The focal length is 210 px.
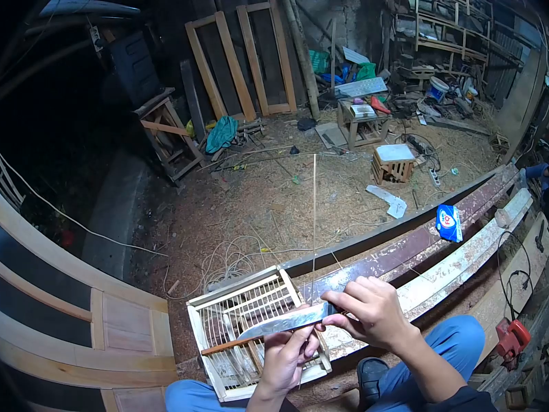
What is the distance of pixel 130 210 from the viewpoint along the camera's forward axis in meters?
1.831

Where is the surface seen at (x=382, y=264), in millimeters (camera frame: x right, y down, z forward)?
(383, 208, 658)

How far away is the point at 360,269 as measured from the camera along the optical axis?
67.4cm

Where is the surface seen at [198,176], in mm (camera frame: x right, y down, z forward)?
(-757, -288, 1988)

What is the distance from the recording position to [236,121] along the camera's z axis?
2043 millimetres

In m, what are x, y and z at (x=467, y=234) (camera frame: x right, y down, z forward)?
(1.415, 0.204, 1.049)

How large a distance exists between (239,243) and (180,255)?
1.653ft

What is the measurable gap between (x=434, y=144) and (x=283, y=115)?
66.73 inches

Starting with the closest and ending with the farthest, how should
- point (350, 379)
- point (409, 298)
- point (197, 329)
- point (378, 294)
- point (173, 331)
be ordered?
point (378, 294)
point (197, 329)
point (409, 298)
point (350, 379)
point (173, 331)

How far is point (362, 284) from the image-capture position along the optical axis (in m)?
0.254

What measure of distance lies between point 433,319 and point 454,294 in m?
0.190

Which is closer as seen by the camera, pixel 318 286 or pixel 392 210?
pixel 318 286

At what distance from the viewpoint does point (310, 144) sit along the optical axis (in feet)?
6.384

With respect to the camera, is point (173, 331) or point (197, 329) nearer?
point (197, 329)

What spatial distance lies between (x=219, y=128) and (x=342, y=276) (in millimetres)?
1891

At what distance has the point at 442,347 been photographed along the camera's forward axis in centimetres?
22.2

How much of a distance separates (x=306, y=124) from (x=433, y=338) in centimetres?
213.2

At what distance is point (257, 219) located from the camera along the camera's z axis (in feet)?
5.100

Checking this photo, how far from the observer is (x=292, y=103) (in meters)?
2.247

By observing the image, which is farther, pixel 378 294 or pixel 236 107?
pixel 236 107

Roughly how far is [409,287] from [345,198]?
97.9 cm

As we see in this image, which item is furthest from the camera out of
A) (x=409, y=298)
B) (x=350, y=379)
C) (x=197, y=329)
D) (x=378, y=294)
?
(x=350, y=379)

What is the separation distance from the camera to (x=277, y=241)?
142.0cm
